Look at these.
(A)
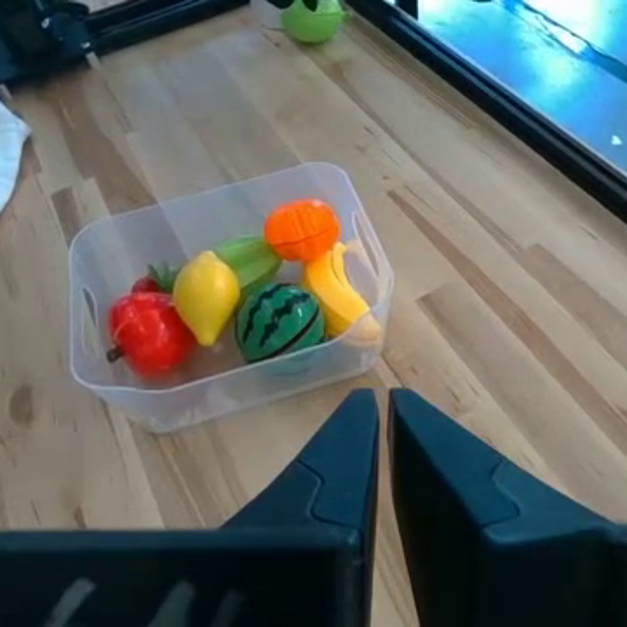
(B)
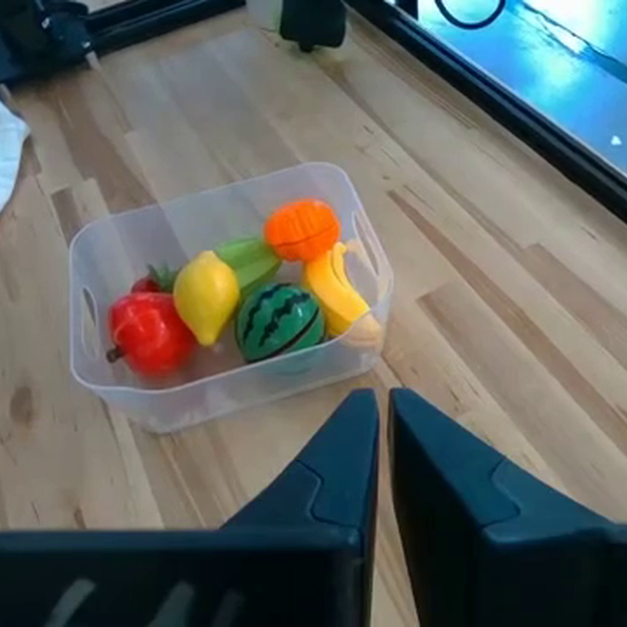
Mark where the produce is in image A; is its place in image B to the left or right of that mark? right
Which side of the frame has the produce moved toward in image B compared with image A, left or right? right
